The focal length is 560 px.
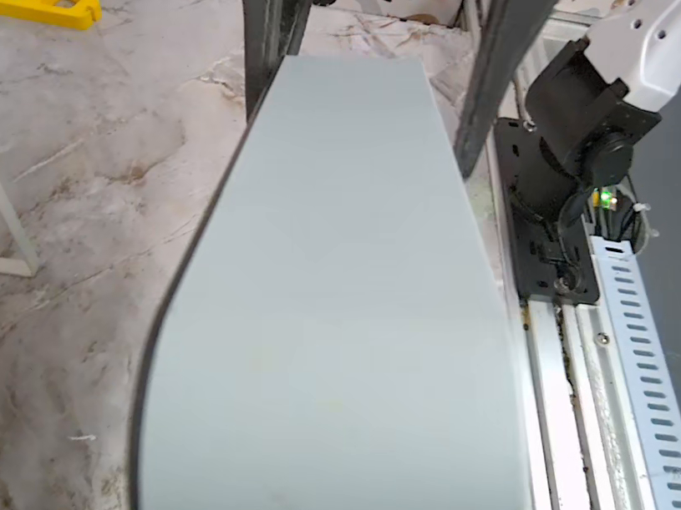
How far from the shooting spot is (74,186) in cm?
47.1

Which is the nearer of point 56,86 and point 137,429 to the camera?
point 137,429

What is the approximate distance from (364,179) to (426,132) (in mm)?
23

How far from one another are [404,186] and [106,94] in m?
0.516

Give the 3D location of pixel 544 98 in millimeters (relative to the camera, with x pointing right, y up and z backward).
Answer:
(161, 117, -443)

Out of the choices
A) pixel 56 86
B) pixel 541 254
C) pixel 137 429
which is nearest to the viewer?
pixel 137 429

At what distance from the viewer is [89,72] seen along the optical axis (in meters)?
0.541

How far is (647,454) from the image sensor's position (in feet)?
1.387

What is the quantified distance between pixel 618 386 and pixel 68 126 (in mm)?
511

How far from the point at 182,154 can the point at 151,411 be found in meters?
0.472

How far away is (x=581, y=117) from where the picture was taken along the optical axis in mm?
420

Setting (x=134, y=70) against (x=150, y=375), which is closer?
(x=150, y=375)

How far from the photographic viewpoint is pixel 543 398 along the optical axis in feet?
1.431

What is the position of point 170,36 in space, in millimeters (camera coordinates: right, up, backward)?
(-182, 218, -583)

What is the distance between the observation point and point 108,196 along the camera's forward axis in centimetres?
47.1

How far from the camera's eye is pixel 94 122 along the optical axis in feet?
1.670

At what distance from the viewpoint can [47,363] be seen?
39.2 centimetres

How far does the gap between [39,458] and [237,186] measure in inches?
13.82

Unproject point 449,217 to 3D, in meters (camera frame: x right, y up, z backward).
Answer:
(0.016, 0.005, -0.082)

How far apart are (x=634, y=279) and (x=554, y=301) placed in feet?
0.281

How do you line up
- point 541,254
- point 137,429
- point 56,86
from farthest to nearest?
point 56,86 > point 541,254 > point 137,429

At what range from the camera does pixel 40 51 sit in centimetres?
54.6

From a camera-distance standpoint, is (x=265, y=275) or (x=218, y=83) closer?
(x=265, y=275)
